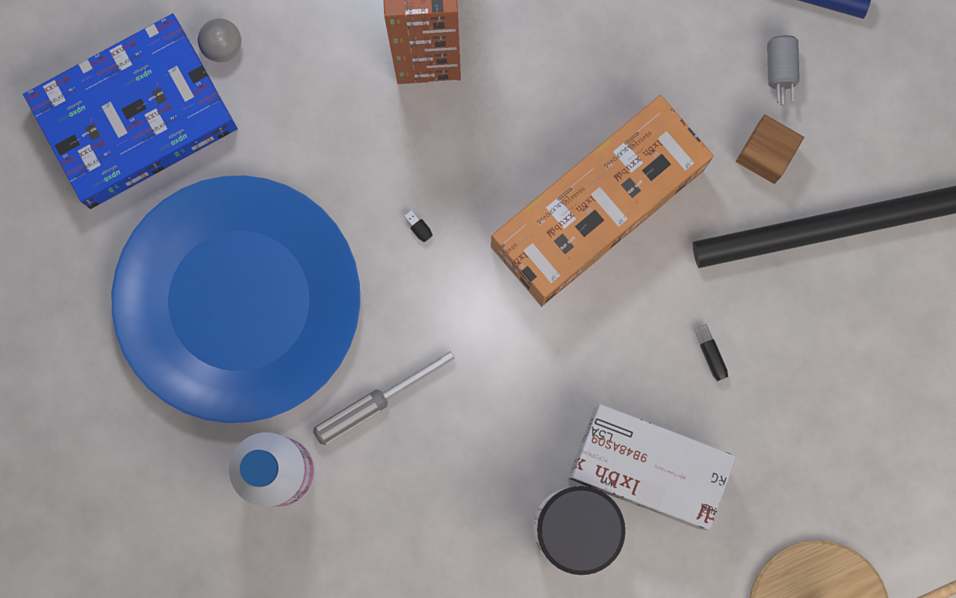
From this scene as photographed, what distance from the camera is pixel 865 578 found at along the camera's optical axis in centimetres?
150.2

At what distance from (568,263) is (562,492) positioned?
20.2 cm

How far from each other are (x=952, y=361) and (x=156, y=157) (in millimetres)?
742

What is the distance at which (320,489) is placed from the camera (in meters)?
1.526

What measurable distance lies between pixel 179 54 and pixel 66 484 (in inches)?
15.78

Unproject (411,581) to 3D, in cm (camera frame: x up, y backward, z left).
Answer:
(-25.2, -151.6, 5.9)

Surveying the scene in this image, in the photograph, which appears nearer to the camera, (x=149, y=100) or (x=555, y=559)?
(x=555, y=559)

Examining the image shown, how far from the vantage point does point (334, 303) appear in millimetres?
1532

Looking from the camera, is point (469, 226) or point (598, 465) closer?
point (598, 465)

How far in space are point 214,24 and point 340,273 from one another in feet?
0.834

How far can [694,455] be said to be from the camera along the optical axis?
57.19 inches

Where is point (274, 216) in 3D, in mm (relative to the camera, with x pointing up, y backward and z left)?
(75, -1544, 185)

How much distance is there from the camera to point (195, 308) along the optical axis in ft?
5.056

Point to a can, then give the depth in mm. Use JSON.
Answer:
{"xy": [579, 530], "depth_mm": 1412}

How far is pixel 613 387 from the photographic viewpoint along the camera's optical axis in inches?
60.49

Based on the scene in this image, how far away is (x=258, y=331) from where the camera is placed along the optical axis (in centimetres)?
153.9

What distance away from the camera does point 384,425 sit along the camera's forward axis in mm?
1532

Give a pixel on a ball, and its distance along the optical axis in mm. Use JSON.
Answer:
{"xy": [219, 39], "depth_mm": 1535}
